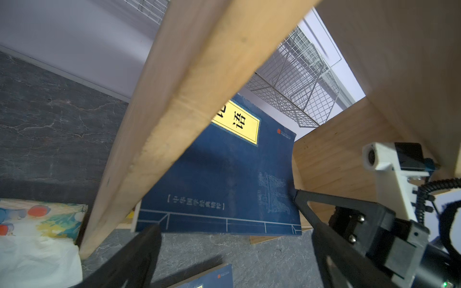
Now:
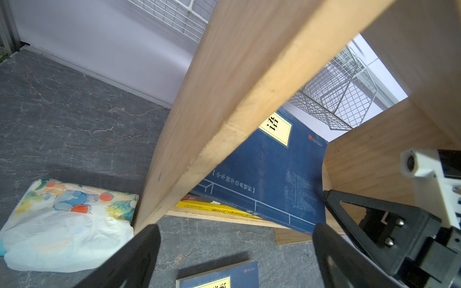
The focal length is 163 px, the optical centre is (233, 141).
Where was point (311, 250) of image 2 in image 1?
[284, 245]
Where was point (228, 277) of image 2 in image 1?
[200, 286]
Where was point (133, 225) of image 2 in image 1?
[79, 242]
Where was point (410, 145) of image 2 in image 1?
[368, 140]
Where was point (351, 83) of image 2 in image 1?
[317, 82]
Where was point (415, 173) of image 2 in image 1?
[376, 167]
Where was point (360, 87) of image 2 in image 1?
[325, 87]
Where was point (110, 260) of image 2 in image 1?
on the gripper
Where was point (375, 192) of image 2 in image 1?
[340, 185]
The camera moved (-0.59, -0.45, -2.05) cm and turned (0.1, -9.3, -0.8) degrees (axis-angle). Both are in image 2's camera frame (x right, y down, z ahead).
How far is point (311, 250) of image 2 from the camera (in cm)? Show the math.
Match in image 1: (284, 245)
Lens distortion: small, but non-square pixels can throw off triangulation
Estimated depth ≈ 54.7 cm
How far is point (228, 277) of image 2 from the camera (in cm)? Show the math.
Match in image 1: (200, 286)
Lens distortion: small, but non-square pixels can throw off triangulation
Estimated depth ≈ 34.6 cm
